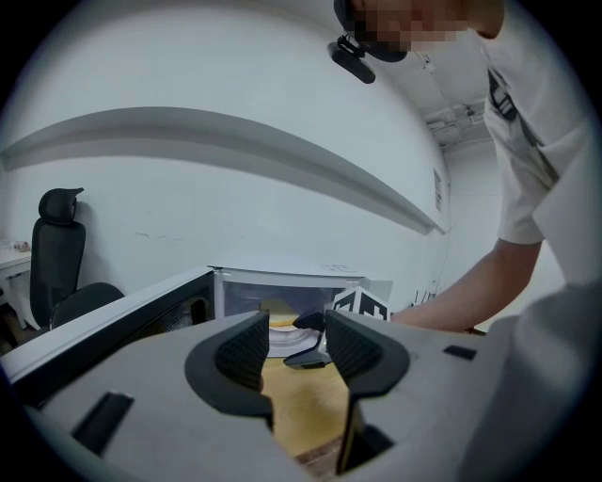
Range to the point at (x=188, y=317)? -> It's roughly 183 millimetres from the lens.
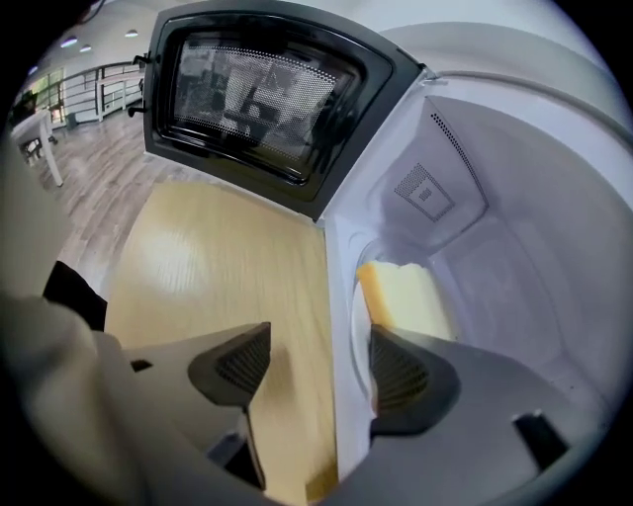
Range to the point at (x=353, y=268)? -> It's roughly 161 millimetres from the lens.
